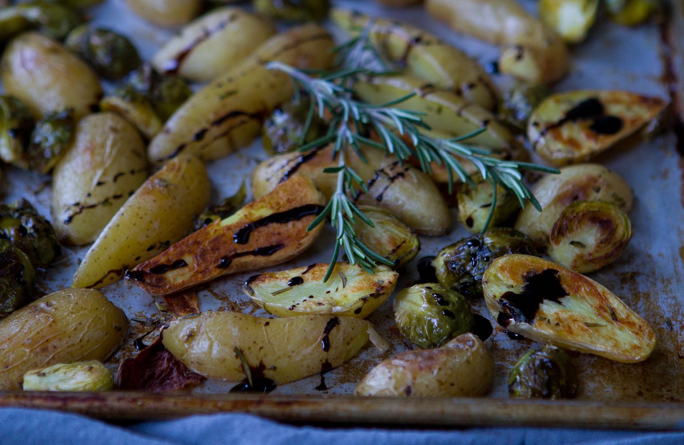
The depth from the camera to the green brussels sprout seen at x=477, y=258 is 12.7 inches.
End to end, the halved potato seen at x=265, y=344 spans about 2.8 inches.
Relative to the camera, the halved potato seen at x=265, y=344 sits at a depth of 11.8 inches.
